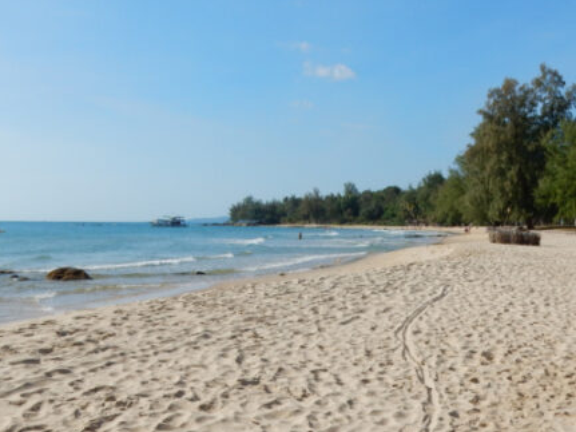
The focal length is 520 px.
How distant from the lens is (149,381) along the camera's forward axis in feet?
20.3

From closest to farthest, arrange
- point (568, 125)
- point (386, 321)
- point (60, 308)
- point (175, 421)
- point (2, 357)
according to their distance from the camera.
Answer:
point (175, 421)
point (2, 357)
point (386, 321)
point (60, 308)
point (568, 125)

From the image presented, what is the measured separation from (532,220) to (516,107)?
1566 cm

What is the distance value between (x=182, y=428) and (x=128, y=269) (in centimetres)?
2321

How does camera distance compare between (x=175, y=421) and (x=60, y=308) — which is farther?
(x=60, y=308)

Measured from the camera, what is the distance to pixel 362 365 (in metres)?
6.81

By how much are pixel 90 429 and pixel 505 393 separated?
14.2ft

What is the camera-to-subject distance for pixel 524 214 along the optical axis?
58.8 m

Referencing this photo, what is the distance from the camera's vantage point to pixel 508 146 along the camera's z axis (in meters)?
56.2

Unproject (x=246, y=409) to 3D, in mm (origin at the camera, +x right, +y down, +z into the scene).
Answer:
(-411, 1973, 5342)

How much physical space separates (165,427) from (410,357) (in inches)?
142

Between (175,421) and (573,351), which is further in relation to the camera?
(573,351)

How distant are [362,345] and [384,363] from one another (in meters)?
0.89

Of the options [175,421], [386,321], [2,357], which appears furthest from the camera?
[386,321]

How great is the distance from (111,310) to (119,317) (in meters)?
1.02

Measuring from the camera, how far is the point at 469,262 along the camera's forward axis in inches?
745

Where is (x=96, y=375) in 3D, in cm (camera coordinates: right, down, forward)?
(-229, 192, 644)

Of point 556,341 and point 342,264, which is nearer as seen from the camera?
point 556,341

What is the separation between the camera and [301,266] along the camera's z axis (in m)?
26.6

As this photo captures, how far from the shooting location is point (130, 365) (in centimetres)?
685

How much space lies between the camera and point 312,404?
5488mm

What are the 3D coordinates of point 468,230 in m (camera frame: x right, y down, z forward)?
(24.42, 2.02, 69.24)

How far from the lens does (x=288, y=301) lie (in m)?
11.7
